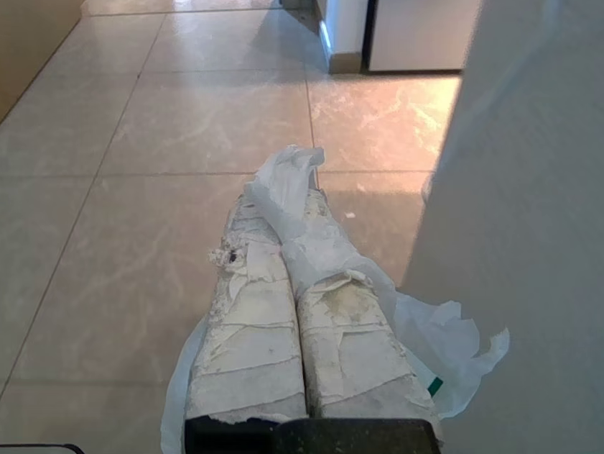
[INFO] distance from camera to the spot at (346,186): 123.4 cm
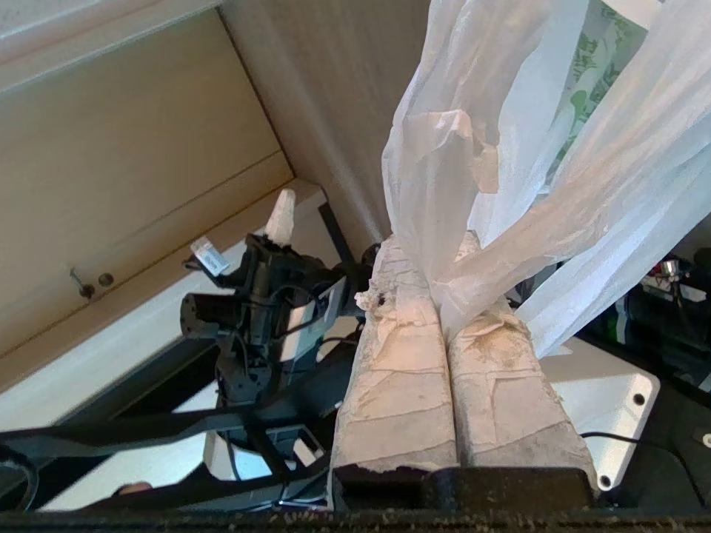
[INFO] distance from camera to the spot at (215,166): 224.6 cm
